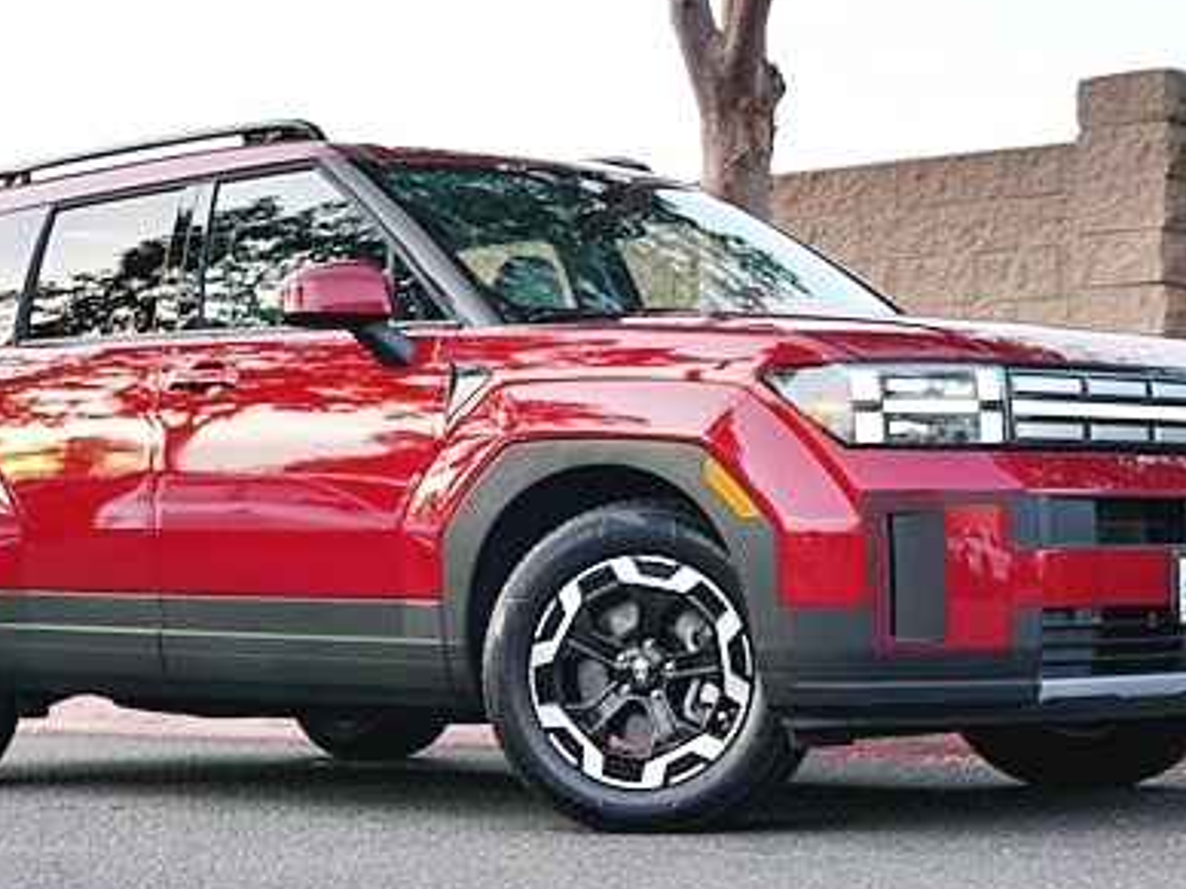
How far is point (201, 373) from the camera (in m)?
7.465
